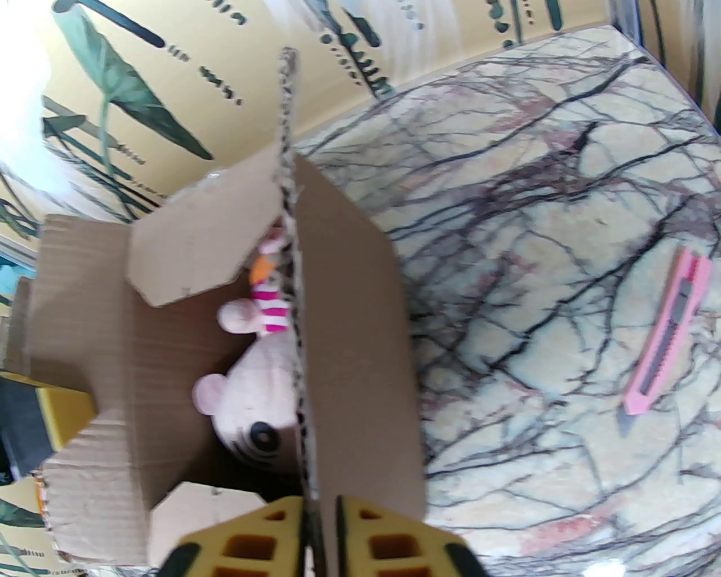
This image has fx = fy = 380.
Prompt: Work out how far point <372, 167> is from the camera's viewpoint. Tell me briefly.
Response: Roughly 40.0 cm.

Prompt: Give an estimate of the distance between point <372, 167> and point <367, 160>. Tell me briefly.
Response: The distance is about 1.3 cm.

Prompt: Seen from the camera, which is farther off, point <143, 350> or point <226, 32>? Tell me briefly.
Response: Farther: point <226, 32>

Prompt: quick q: point <442, 257> under 70 cm from the cam? Reply YES or NO.
Response: YES

